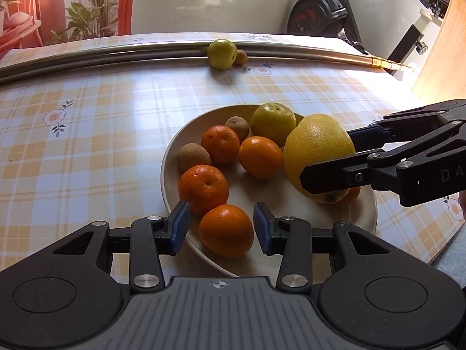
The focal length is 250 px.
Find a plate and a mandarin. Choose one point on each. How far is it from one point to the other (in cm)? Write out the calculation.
Plate: pixel (171, 152), depth ≈ 21.2 cm
Mandarin: pixel (227, 230), depth ≈ 15.4 cm
Offset across the image ≈ 6.7 cm
Depth offset = 21.2 - 15.4 = 5.8 cm
Distance = √(offset across the image² + depth offset²) = √(6.7² + 5.8²) = 8.9 cm
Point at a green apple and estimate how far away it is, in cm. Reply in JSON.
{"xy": [222, 53], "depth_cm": 35.8}
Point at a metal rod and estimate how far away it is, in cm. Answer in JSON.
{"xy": [91, 54], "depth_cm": 33.5}
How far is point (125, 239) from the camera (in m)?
0.09
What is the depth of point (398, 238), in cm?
20.1
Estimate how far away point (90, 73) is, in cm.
33.4
